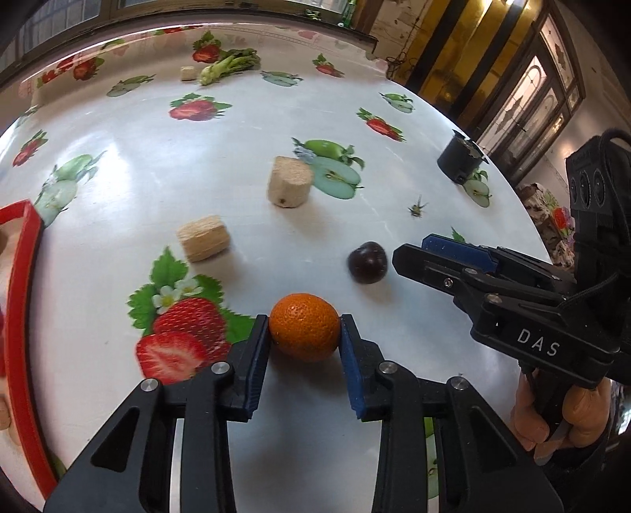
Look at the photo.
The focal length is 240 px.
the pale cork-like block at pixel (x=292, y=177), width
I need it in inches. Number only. 1.1
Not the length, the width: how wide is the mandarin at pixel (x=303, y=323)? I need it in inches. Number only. 1.4
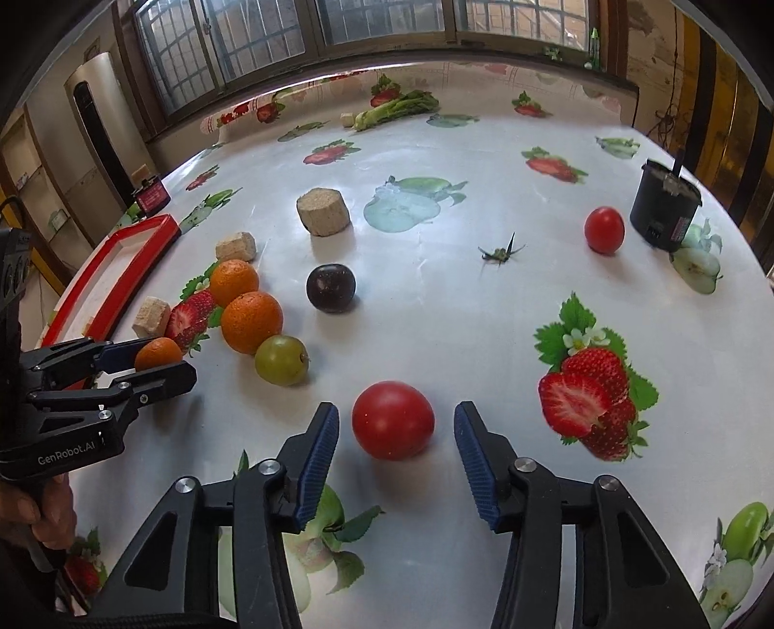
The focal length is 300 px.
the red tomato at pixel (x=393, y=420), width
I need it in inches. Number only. 1.2
